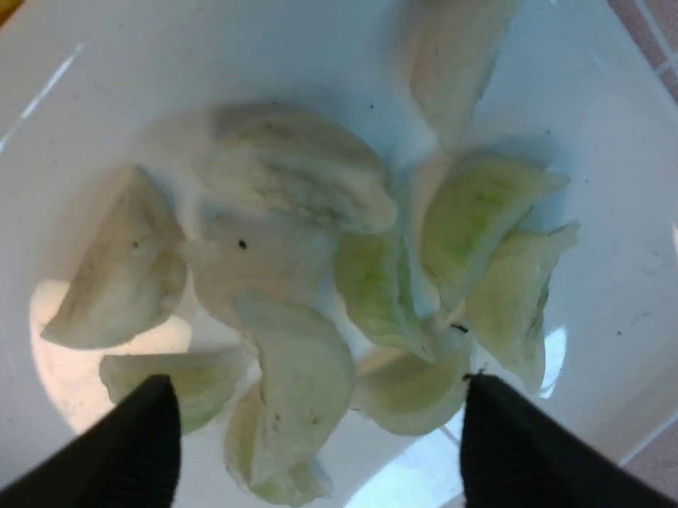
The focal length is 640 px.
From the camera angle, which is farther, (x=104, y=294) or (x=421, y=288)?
(x=421, y=288)

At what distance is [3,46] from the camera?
0.15 metres

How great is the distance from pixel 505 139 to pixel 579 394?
0.339 feet

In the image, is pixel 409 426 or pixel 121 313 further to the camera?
pixel 409 426

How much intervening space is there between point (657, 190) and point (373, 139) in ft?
0.34

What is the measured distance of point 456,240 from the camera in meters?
0.20

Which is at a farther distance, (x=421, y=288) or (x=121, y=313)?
(x=421, y=288)

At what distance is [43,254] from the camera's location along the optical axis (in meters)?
0.18

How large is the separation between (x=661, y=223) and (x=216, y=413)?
165 mm

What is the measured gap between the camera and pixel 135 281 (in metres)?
0.17

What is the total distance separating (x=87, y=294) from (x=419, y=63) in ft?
0.38

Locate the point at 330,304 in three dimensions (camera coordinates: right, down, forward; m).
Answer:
(-0.003, 0.017, 0.208)

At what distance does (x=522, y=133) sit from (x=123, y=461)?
0.16 meters

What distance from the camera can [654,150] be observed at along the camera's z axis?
218mm

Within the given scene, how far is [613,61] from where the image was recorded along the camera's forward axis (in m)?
0.21

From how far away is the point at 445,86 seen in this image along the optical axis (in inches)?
7.53

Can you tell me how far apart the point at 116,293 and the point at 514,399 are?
109 millimetres

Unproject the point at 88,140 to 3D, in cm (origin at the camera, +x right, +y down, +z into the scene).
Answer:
(-7.0, -3.2, 17.5)

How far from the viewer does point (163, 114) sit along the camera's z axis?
0.18 metres

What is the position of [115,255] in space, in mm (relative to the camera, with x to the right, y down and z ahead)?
(-60, 0, 170)

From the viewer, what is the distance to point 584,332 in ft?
0.78
